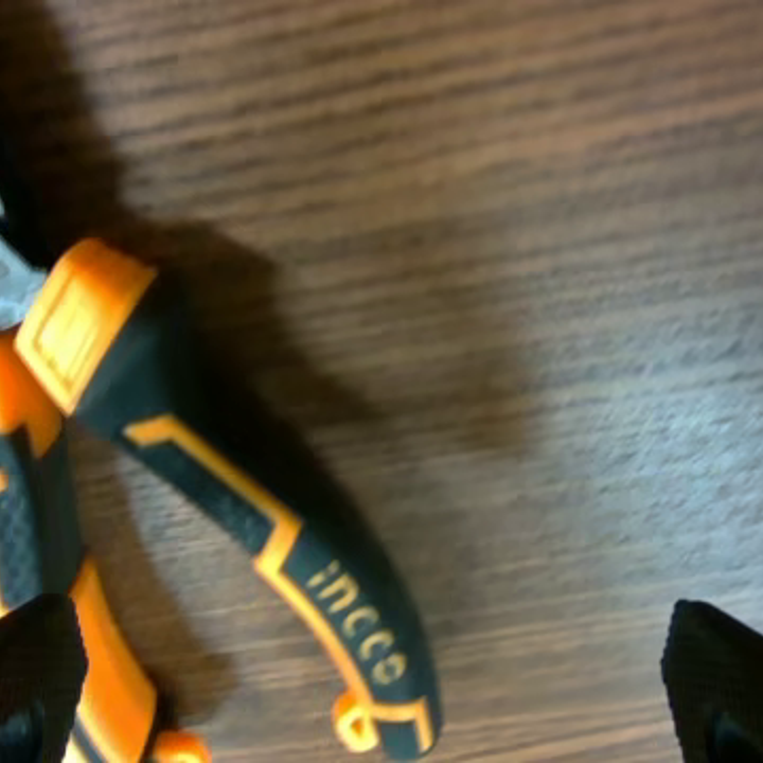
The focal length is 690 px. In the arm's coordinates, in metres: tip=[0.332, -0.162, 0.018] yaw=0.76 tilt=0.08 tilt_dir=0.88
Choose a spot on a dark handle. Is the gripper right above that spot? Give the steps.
Dark handle: at (107, 348)
Where the gripper would land: (367, 560)
Gap right in the image ~ -0.033 m
Gap up in the image ~ 0.037 m
Image right, in the arm's axes = (cos(yaw), sin(yaw)) = (cos(0.76), sin(0.76)) = (0.725, 0.689)
Image up, in the arm's axes = (-sin(yaw), cos(yaw)) = (-0.689, 0.725)
Move = gap right * image right + gap up * image up = -0.033 * (0.725, 0.689) + 0.037 * (-0.689, 0.725) = (-0.049, 0.004) m
Target = tip + move = (0.332, -0.162) + (-0.049, 0.004) = (0.283, -0.158) m
Length of the move = sqrt((-0.049)**2 + 0.004**2) = 0.049 m
Lined up (within 0.02 m)? 0.049 >= 0.02, so no
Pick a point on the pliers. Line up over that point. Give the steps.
Pliers: at (26, 348)
Where the gripper would land: (367, 560)
Gap right in the image ~ -0.045 m
Gap up in the image ~ 0.036 m
Image right, in the arm's axes = (cos(yaw), sin(yaw)) = (cos(0.76), sin(0.76)) = (0.725, 0.689)
Image up, in the arm's axes = (-sin(yaw), cos(yaw)) = (-0.689, 0.725)
Move = gap right * image right + gap up * image up = -0.045 * (0.725, 0.689) + 0.036 * (-0.689, 0.725) = (-0.057, -0.005) m
Target = tip + move = (0.332, -0.162) + (-0.057, -0.005) = (0.275, -0.167) m
Length of the move = sqrt((-0.057)**2 + (-0.005)**2) = 0.057 m
Lined up before the move (within 0.02 m)? 0.057 >= 0.02, so no
